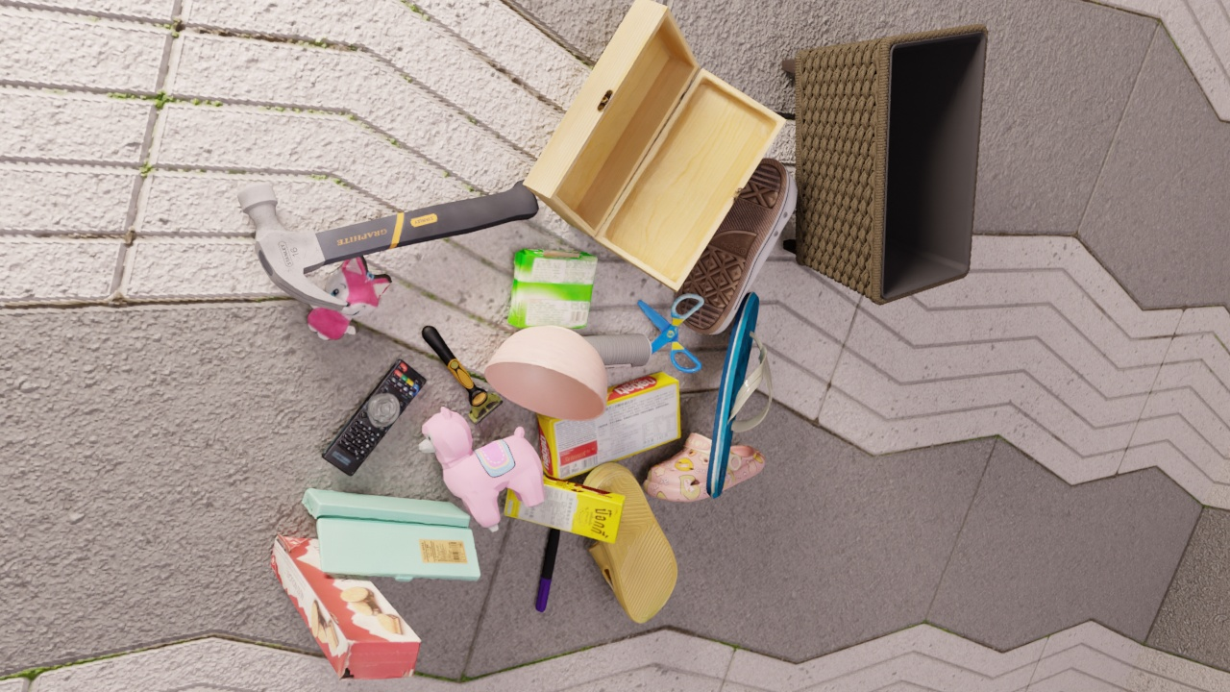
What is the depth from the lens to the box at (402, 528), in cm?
100.4
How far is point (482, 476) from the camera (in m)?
1.027
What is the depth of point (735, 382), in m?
1.165
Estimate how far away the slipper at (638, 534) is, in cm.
122.4
